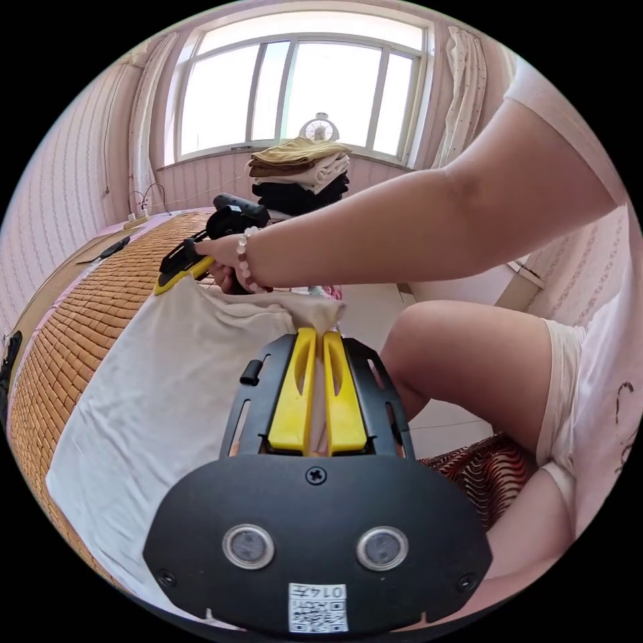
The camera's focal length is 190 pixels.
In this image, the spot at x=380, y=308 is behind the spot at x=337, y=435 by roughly 131.6 centimeters.
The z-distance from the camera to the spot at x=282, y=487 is 4.1 centimeters.
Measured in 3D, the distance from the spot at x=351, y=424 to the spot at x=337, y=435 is 0.7 centimeters.
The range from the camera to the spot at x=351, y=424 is 6.6 centimeters.
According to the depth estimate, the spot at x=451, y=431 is 76.3 centimeters from the camera.
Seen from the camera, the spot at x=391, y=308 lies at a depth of 139.6 centimeters.
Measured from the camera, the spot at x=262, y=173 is 51.3 centimeters away.
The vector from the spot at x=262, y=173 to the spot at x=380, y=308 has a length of 115.5 centimeters.
